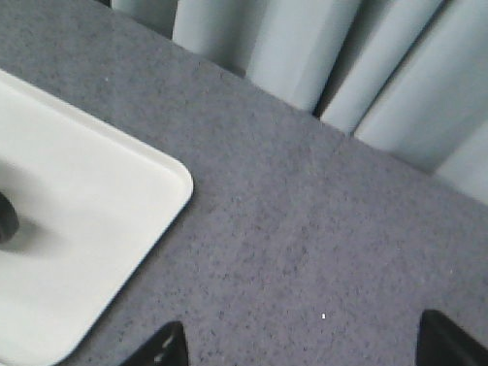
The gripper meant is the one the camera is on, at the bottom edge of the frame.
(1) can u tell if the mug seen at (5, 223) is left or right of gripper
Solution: left
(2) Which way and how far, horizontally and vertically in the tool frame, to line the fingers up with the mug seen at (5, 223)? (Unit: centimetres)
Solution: 20.6 centimetres to the left, then 4.6 centimetres down
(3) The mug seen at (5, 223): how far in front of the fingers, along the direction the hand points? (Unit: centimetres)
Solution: about 20.9 centimetres
